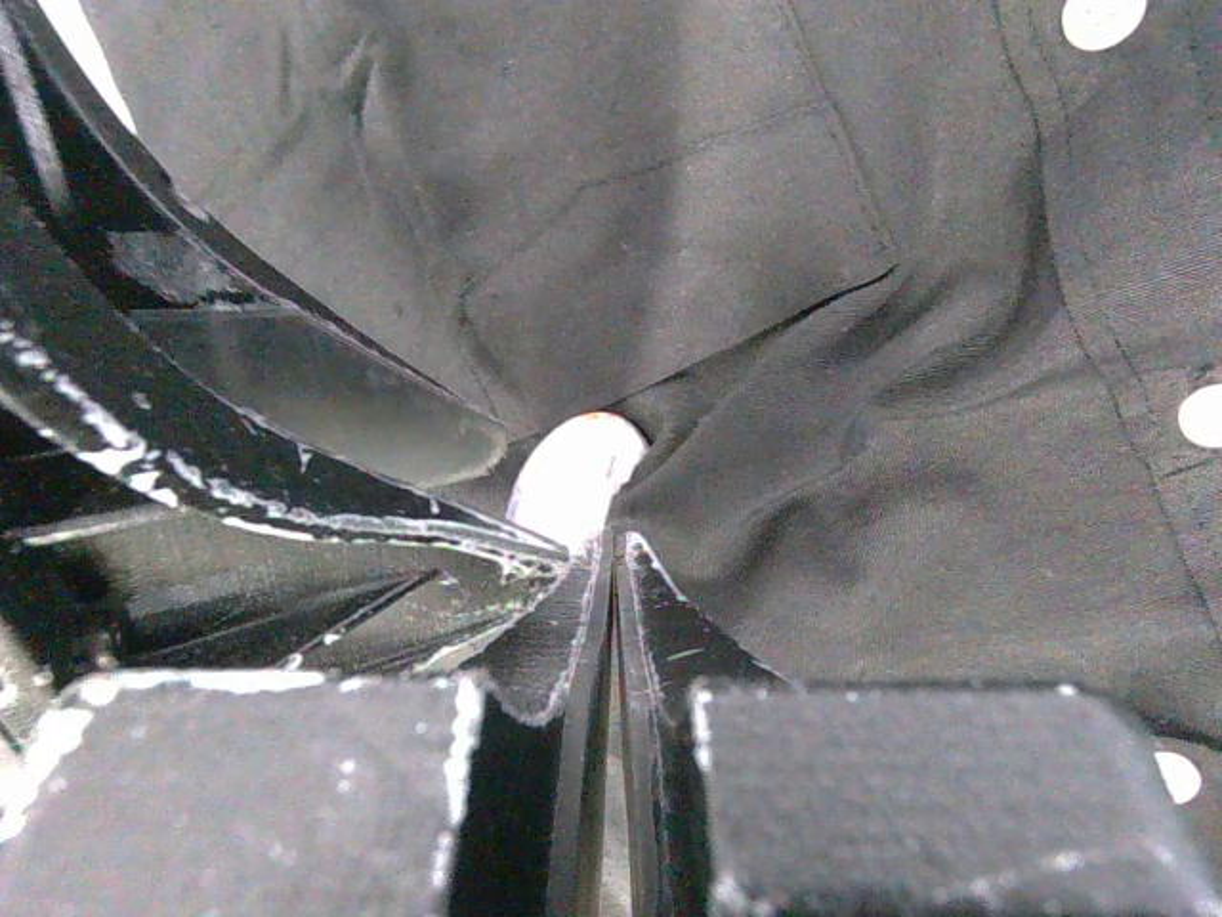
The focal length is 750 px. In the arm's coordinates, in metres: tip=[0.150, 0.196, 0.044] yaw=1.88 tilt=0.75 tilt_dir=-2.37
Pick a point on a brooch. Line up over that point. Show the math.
Brooch: at (575, 480)
Spot straight below the gripper: (648, 520)
Error right in the picture: about -0.005 m
Error up in the picture: about 0.015 m
Picture right, in the arm's axes = (cos(yaw), sin(yaw)) = (cos(1.88), sin(1.88)) = (-0.304, 0.953)
Picture up, in the arm's axes = (-sin(yaw), cos(yaw)) = (-0.953, -0.304)
Move = error right * picture right + error up * picture up = -0.005 * (-0.304, 0.953) + 0.015 * (-0.953, -0.304) = (-0.013, -0.009) m
Goal = tip + move = (0.150, 0.196) + (-0.013, -0.009) = (0.137, 0.187) m
Distance to move = sqrt((-0.013)^2 + (-0.009)^2) = 0.016 m
Lined up already (within 0.02 m)? 0.016 < 0.02, so yes
